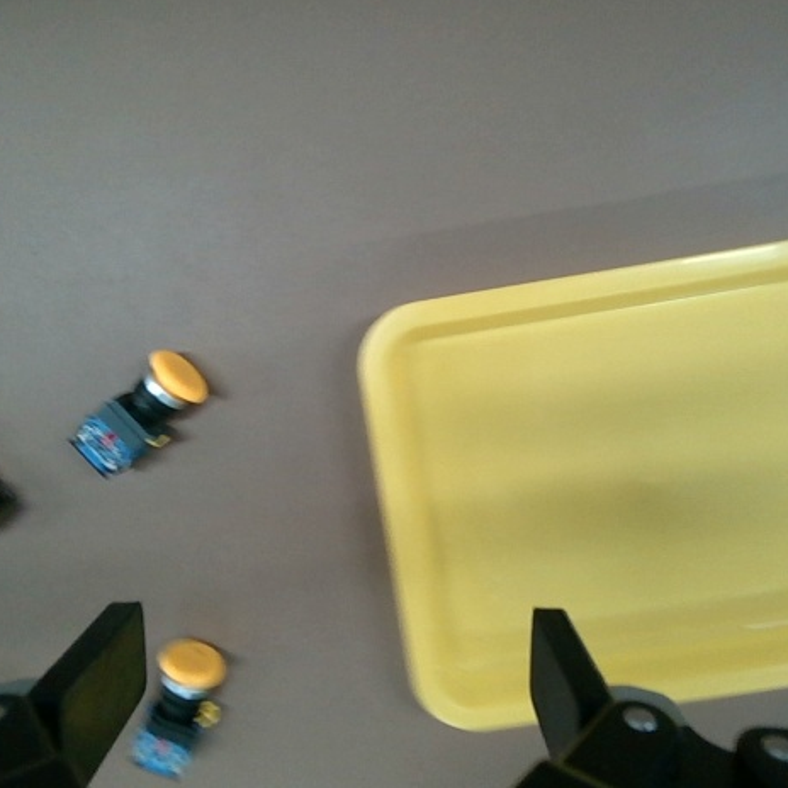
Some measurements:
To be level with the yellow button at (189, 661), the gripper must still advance 23.1 cm.
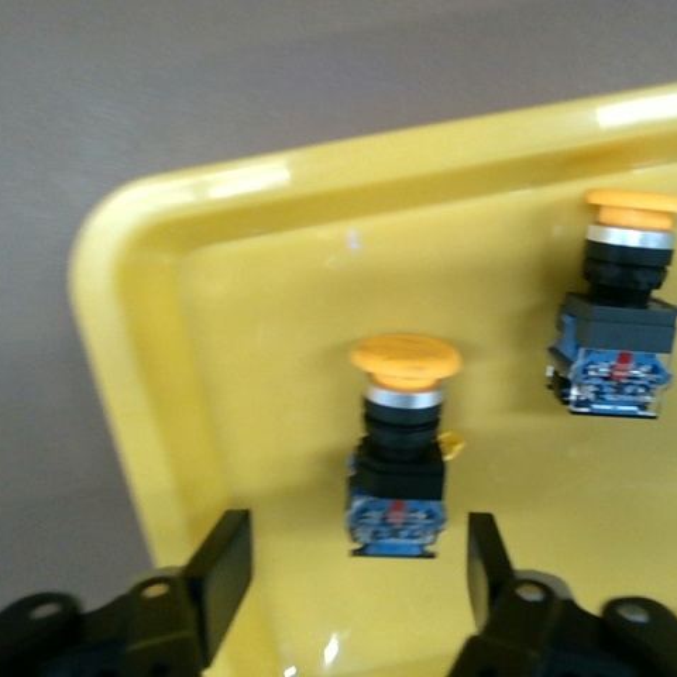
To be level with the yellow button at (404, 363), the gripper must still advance 2.3 cm.
